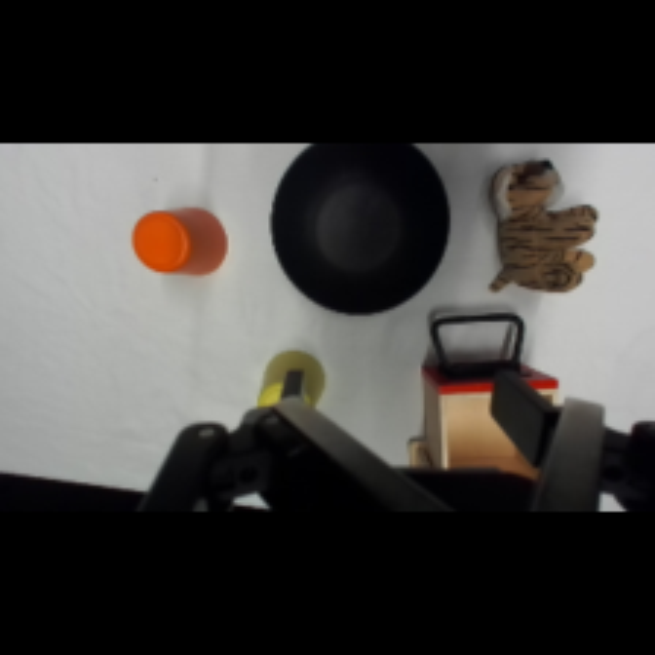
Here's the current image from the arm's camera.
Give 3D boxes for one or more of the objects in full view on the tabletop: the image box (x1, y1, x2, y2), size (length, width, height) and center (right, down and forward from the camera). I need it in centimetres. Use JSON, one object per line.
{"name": "orange cup", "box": [132, 208, 228, 275], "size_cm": [6.9, 6.5, 8.4], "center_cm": [-14.8, -8.9, 38.1]}
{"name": "tiger plush toy", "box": [491, 161, 599, 292], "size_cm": [13.2, 8.6, 6.0], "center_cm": [22.3, -10.6, 37.6]}
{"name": "black bowl", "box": [272, 143, 450, 316], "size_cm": [17.3, 17.3, 5.4], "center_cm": [3.3, -10.7, 38.6]}

